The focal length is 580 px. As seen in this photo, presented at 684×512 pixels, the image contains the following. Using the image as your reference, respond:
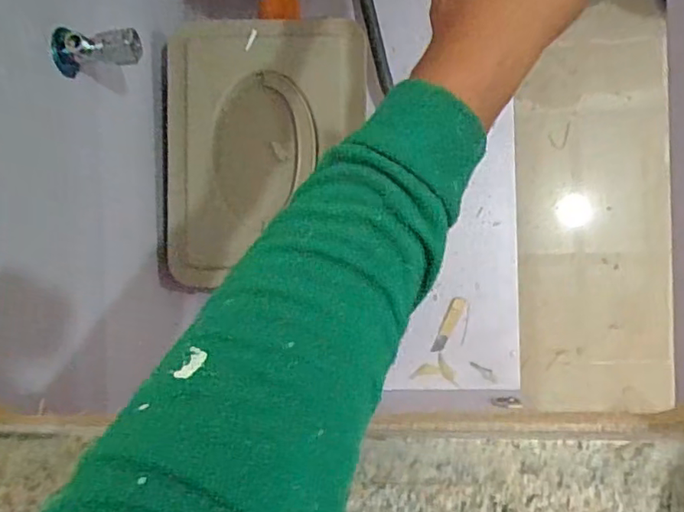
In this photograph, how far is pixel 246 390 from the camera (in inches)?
8.25

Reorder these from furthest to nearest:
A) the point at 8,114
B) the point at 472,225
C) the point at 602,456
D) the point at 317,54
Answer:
the point at 472,225
the point at 317,54
the point at 8,114
the point at 602,456

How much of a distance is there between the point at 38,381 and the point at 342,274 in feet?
1.347

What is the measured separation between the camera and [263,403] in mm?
210

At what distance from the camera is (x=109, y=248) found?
650 mm

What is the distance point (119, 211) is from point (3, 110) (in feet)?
0.684

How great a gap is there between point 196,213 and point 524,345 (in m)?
0.681

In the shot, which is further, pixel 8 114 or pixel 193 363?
pixel 8 114

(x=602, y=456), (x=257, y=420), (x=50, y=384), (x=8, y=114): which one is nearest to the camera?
(x=257, y=420)

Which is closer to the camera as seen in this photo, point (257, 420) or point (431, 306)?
point (257, 420)

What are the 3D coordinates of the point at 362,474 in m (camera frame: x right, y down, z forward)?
(0.010, 0.108, 0.287)

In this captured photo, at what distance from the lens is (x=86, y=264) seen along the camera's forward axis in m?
0.606

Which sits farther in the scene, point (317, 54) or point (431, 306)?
point (431, 306)

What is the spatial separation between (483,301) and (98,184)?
641 mm

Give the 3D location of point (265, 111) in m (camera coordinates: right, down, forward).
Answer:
(-0.099, -0.188, 0.752)

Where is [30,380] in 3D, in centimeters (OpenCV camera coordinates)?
(-26.9, 10.8, 50.4)

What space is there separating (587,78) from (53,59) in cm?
87.4

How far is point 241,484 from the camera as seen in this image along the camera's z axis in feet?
0.666

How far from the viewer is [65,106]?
56.9 centimetres

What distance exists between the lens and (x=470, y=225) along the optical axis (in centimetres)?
100.3

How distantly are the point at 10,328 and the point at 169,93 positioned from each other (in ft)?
1.274

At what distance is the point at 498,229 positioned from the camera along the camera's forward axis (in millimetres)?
992

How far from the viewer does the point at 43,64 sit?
53.5 cm
